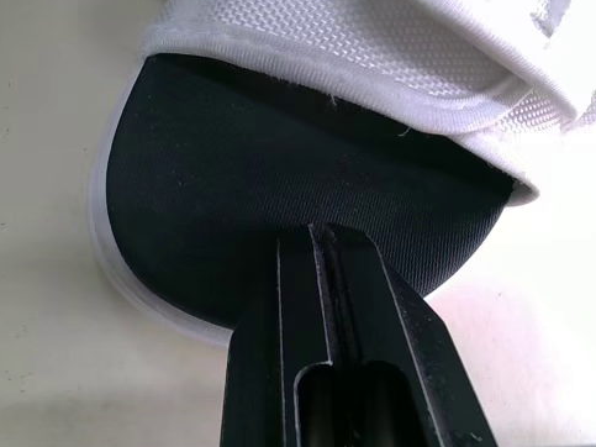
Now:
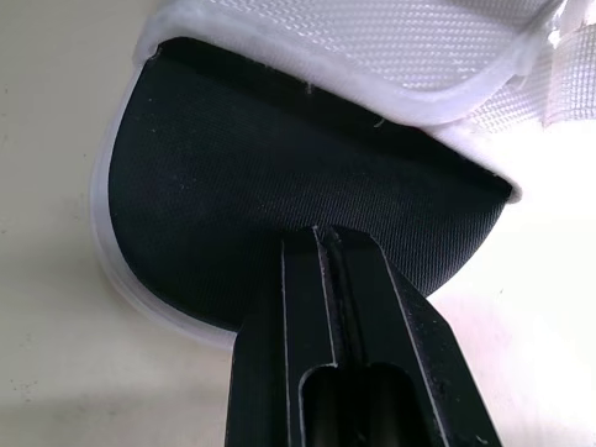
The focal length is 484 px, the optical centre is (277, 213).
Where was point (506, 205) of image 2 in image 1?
[505, 208]
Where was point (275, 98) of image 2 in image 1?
[275, 95]
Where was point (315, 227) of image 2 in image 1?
[310, 226]
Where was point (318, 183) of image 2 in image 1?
[318, 181]
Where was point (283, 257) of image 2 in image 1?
[280, 254]
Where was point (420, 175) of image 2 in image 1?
[420, 175]
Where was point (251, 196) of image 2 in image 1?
[249, 194]
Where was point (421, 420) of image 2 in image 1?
on the gripper
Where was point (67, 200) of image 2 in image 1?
[66, 196]
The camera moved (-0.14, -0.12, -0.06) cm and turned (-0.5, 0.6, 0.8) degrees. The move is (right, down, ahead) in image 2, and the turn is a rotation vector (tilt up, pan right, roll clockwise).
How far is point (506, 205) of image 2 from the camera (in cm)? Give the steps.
Same point in image 1: (505, 208)
Lens distortion: small
With the camera's turn undone = (505, 208) rotated by (0.5, -0.6, -0.8) degrees = (499, 201)
Disparity in x = 499 - 506 = -7 px, too small to triangulate
Depth by eye ≈ 11.3 cm
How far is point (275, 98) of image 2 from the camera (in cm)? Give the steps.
Same point in image 1: (275, 95)
Lens distortion: small
With the camera's turn undone = (275, 95) rotated by (0.5, -0.6, -0.8) degrees = (268, 91)
Disparity in x = 268 - 275 = -7 px, too small to triangulate
Depth by eye ≈ 10.1 cm
